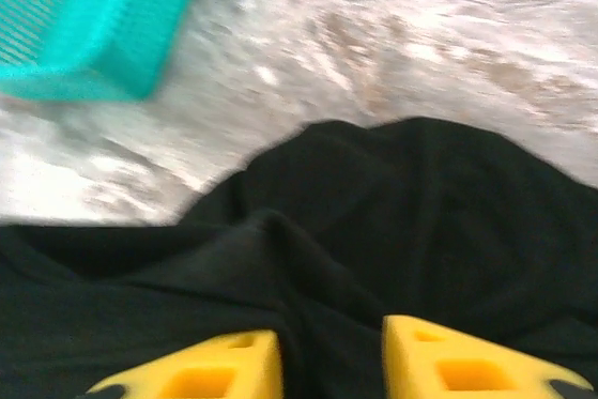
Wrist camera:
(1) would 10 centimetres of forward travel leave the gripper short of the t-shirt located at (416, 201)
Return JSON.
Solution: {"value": true}
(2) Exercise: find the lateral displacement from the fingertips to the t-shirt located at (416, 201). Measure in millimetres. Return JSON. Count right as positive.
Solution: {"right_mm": 61}
